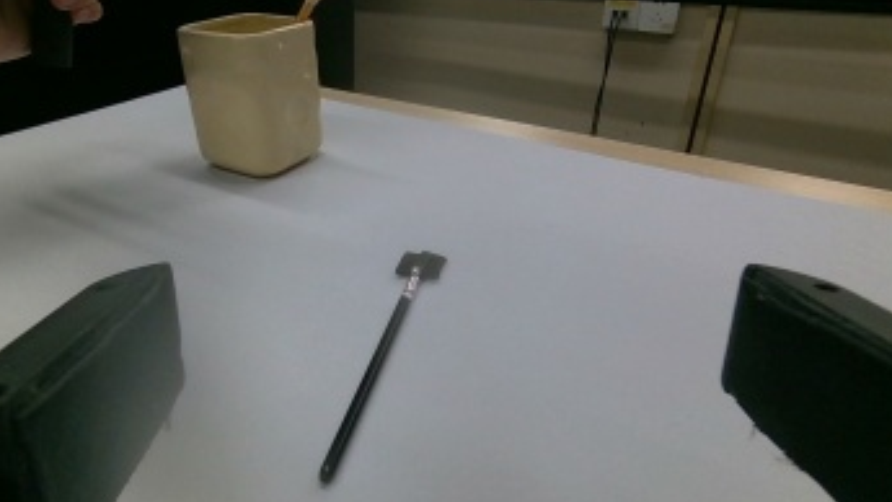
The width across the cup at pixel [249, 50] works out to 9.9 cm.
From where the picture was taken, the cup at pixel [249, 50] is about 38.9 cm away.
